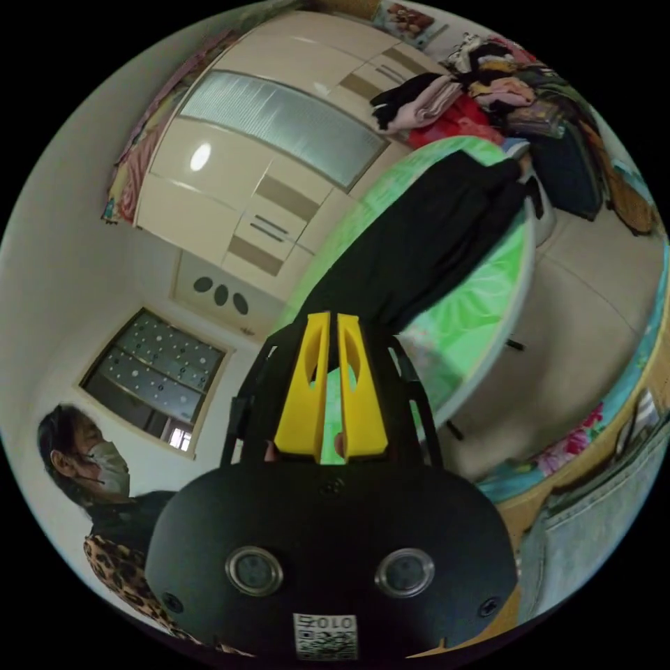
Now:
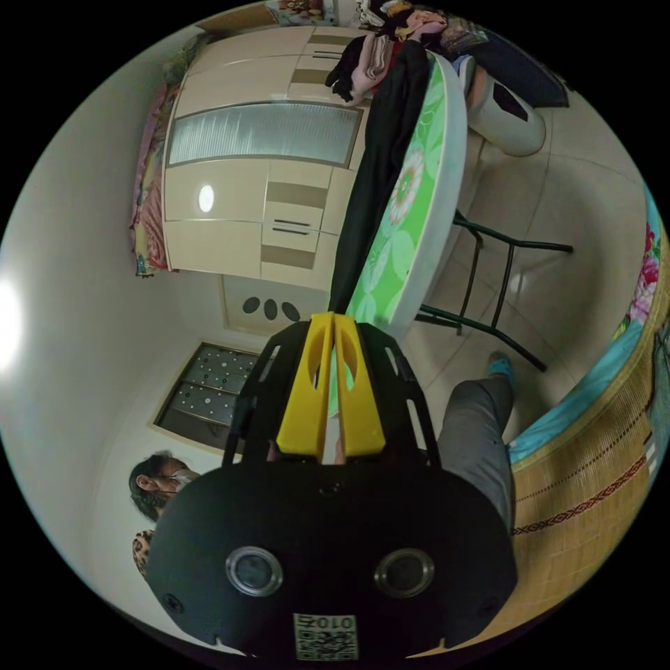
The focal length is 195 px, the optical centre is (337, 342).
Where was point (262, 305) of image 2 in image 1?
[214, 288]
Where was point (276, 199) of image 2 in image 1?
[265, 194]
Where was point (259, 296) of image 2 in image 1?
[214, 279]
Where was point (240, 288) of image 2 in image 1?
[197, 266]
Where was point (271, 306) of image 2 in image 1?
[222, 292]
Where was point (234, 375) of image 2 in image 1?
[167, 352]
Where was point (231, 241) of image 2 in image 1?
[204, 220]
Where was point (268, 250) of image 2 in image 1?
[238, 242]
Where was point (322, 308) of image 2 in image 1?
[272, 310]
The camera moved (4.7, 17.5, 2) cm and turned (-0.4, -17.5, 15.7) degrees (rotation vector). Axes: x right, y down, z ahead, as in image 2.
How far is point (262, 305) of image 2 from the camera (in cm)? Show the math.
In image 1: (214, 288)
Lens distortion: too large to triangulate
Estimated depth ≈ 280.7 cm
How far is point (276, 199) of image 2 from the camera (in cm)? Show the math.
In image 1: (265, 194)
Lens distortion: too large to triangulate
Estimated depth ≈ 126.4 cm
